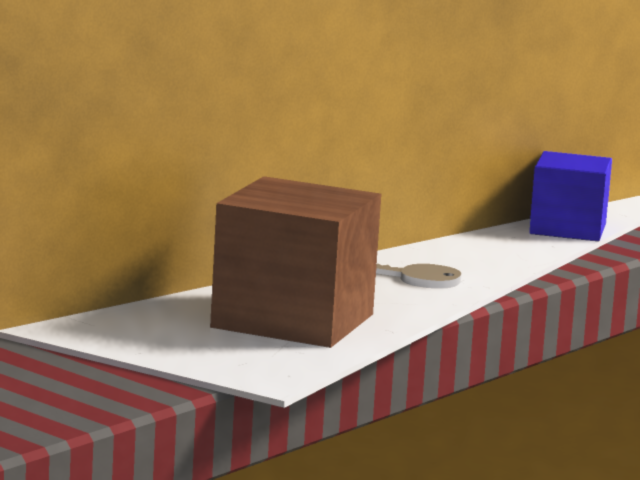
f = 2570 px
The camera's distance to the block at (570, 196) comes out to 95.6 centimetres.
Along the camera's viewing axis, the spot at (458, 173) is 95.0 centimetres out.
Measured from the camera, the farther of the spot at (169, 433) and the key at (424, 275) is the key at (424, 275).
